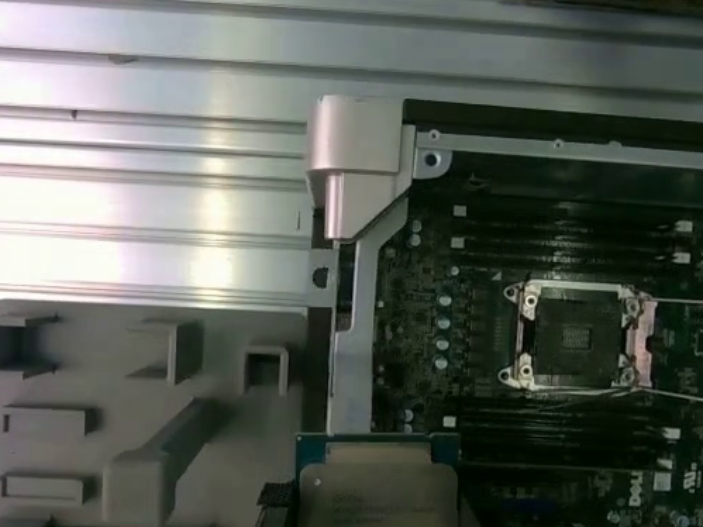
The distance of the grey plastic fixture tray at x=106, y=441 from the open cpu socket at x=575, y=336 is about 32.5 centimetres.
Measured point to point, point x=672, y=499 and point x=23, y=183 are 49.8 centimetres apart.
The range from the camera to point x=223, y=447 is 37.3 centimetres.
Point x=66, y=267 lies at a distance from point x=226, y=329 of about 11.8 centimetres.
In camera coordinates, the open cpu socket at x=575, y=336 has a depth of 37.3 centimetres.
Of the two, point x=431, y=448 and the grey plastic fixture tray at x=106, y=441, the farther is the grey plastic fixture tray at x=106, y=441.
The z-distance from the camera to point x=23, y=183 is 37.9 centimetres.
